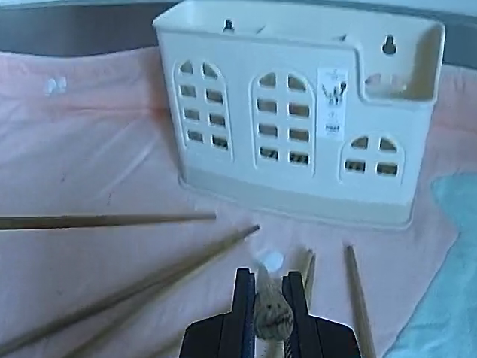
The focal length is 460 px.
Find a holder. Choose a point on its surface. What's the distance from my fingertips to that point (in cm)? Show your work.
Where the fingertips would meet: at (266, 296), depth ≈ 12.9 cm
Holder: at (300, 101), depth ≈ 29.3 cm
Ahead = object depth - fingertip depth = 29.3 - 12.9 = 16.4 cm
Right of the fingertips ≈ 2.3 cm
Down from the fingertips ≈ -8.0 cm
Distance = sqrt(ahead^2 + right^2 + down^2) = sqrt(16.4^2 + 2.3^2 + (-8.0)^2) = 18.4 cm
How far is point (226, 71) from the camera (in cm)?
30.0
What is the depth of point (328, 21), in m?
0.320
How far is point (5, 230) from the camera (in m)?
0.346
